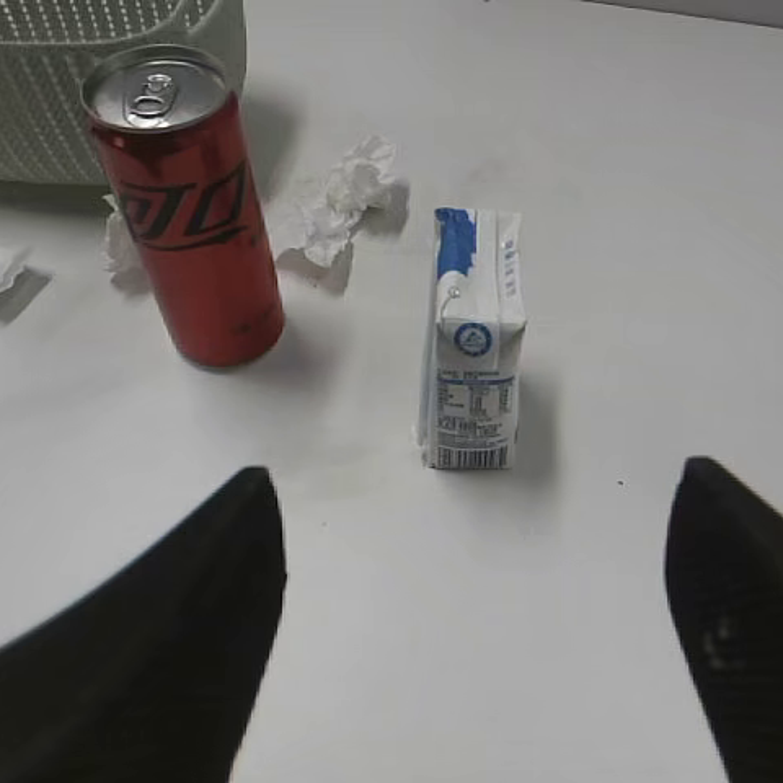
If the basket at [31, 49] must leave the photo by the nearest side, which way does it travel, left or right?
Left

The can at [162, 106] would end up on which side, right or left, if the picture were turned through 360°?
Left

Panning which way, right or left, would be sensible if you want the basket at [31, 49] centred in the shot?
Left

